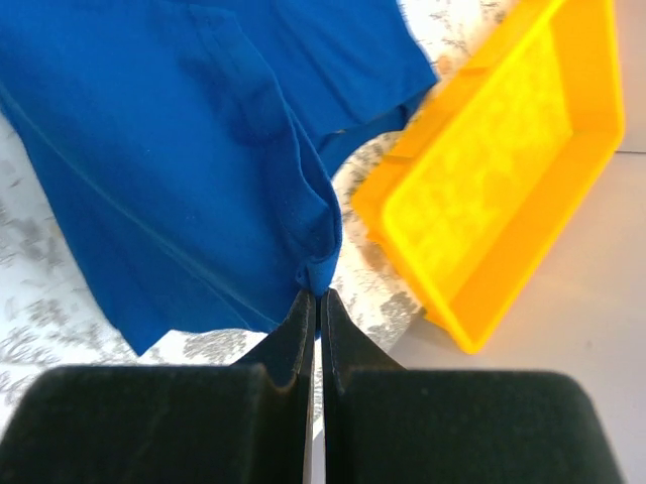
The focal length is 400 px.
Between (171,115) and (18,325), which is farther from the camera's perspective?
(18,325)

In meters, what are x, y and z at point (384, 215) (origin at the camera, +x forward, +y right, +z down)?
(0.307, 0.047, -0.024)

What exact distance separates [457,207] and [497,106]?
12.3 cm

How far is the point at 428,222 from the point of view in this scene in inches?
16.97

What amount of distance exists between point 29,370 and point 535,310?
18.90 inches

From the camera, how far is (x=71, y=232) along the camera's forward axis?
0.766ft

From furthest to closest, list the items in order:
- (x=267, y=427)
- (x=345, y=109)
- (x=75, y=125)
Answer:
(x=345, y=109)
(x=75, y=125)
(x=267, y=427)

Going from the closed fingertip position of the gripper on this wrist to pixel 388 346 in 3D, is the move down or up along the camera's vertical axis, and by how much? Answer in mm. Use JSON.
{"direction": "down", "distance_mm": 95}

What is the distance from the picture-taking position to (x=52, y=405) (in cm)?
3.2

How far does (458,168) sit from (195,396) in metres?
0.447

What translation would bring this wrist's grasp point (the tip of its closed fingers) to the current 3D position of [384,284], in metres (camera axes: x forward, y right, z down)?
(0.271, 0.066, 0.021)

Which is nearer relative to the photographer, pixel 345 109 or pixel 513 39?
pixel 345 109

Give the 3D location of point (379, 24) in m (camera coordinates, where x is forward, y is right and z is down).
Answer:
(0.325, 0.046, -0.183)

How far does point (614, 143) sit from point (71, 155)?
607mm

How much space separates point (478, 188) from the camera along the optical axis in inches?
18.39

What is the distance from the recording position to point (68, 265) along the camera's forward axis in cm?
24.6

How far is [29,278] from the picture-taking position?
237 millimetres

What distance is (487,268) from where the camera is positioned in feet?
1.630

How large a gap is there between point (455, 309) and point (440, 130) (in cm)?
24.3

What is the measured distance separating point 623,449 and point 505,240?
252mm

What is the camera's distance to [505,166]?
488 millimetres

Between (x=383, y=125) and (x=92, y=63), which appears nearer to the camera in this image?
(x=92, y=63)

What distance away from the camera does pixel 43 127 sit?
0.189m

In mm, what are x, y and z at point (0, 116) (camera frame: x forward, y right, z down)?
(209, -172, -69)

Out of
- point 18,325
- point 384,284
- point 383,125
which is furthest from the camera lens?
point 384,284

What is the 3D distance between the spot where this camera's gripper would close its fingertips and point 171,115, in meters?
0.131

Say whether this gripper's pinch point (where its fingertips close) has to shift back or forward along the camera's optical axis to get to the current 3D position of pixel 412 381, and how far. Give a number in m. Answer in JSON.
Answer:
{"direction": "back", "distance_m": 0.116}
